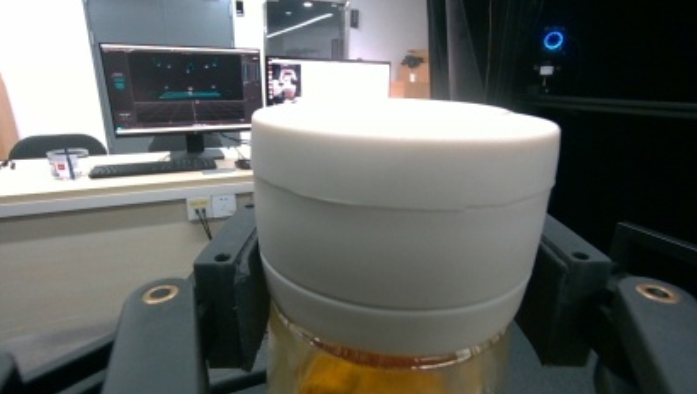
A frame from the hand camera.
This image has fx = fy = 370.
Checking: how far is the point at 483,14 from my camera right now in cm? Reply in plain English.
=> Depth: 131.2 centimeters.
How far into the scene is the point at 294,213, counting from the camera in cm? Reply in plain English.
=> The depth is 6.3 centimeters.
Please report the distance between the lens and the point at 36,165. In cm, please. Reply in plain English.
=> Maybe 145.5 centimeters.
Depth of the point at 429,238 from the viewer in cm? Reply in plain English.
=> The point at 429,238 sits about 5.8 centimeters away.
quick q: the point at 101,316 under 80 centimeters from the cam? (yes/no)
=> no
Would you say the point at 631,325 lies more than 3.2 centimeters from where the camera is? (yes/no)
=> yes
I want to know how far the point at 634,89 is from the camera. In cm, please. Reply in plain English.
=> Somewhere near 106.7 centimeters.
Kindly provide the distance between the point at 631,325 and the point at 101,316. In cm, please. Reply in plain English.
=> I get 160.7 centimeters.
